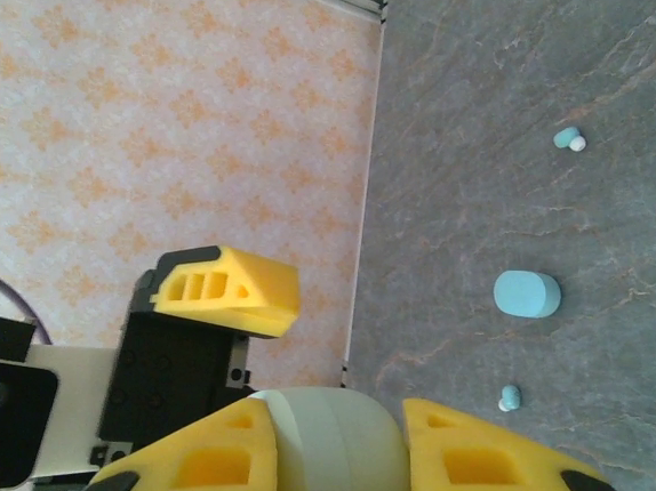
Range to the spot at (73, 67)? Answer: approx. 64.5 centimeters
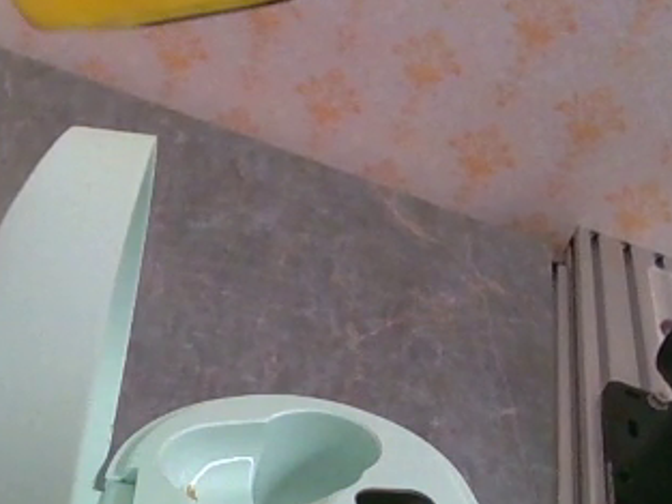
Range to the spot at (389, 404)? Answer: approx. 50.3 centimeters
